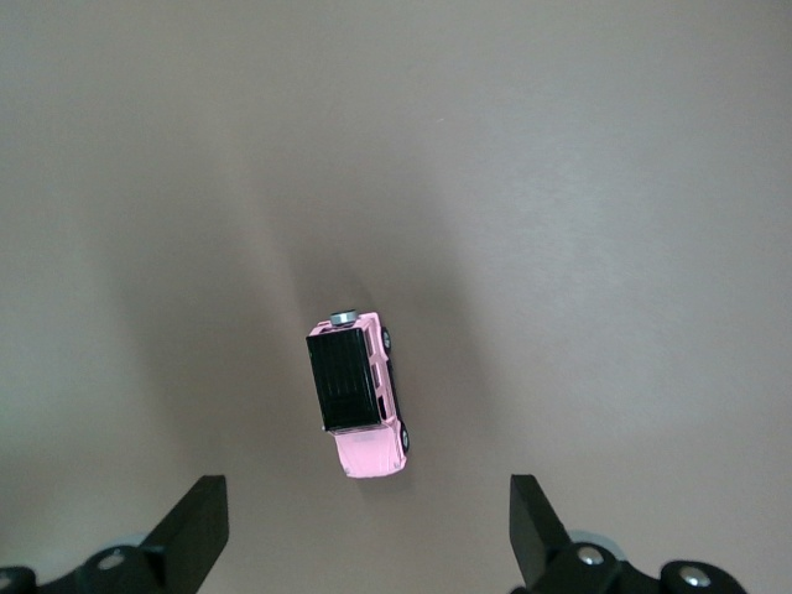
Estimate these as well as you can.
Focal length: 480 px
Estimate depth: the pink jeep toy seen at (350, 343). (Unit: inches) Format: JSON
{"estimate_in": 13.2}
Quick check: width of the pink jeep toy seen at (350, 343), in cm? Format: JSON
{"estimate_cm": 5.9}
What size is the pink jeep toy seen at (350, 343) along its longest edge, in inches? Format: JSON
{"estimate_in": 4.9}
